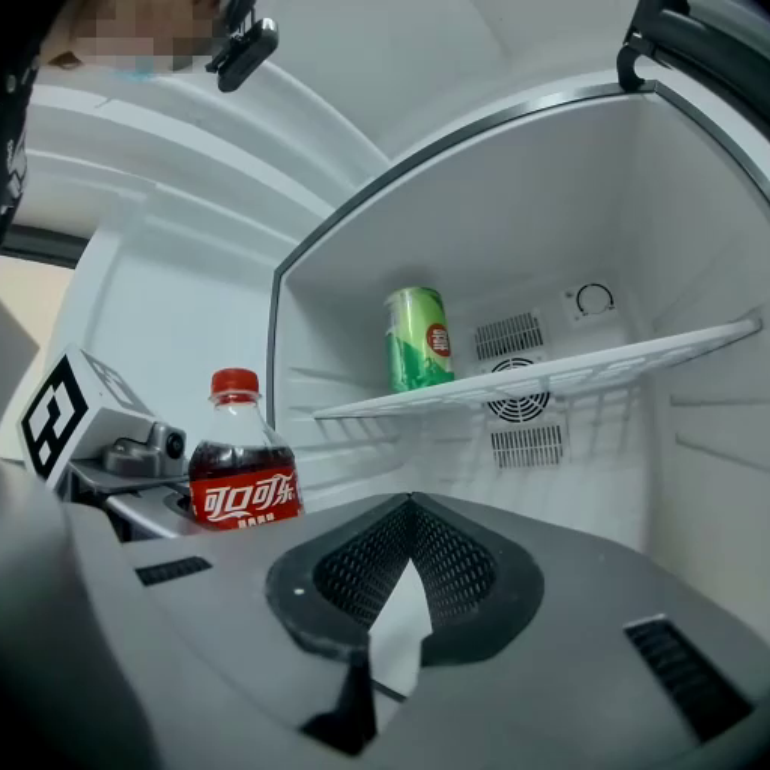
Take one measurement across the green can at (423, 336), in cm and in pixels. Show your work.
Real size: about 5.7 cm
Endpoints: (388, 341), (448, 334)
Apparent size = sqrt((448 - 388)^2 + (341 - 334)^2) = 60 px
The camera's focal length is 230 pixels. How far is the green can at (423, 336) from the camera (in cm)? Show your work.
Depth = focal length * real size / apparent size = 230 * 5.7 / 60 = 21.9 cm
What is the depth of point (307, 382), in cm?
22.6
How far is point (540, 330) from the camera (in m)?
0.260
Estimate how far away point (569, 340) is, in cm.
24.1
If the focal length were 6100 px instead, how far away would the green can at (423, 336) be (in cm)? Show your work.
Depth = focal length * real size / apparent size = 6100 * 5.7 / 60 = 579.5 cm
